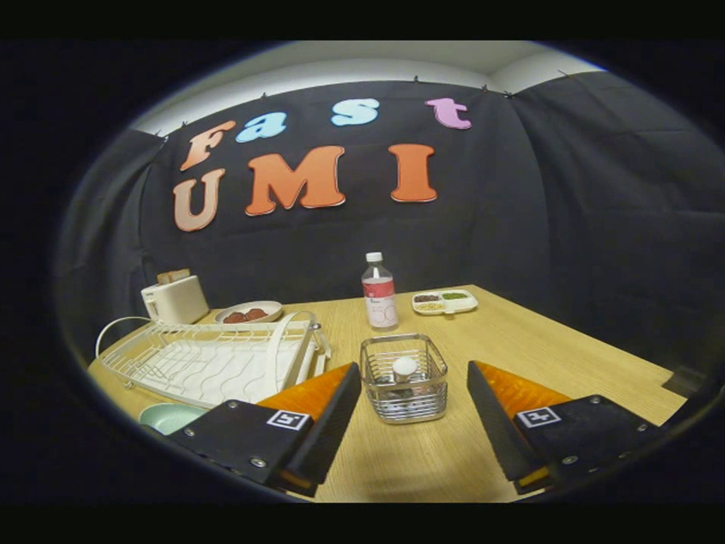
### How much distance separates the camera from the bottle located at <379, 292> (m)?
roughly 0.468 m

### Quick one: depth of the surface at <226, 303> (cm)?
roughly 80.0 cm

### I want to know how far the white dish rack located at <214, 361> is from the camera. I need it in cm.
roughly 38.3 cm

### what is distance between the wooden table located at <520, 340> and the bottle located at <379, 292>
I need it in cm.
roughly 27.9 cm

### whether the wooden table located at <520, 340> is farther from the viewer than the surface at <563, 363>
yes

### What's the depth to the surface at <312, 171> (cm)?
roughly 72.5 cm

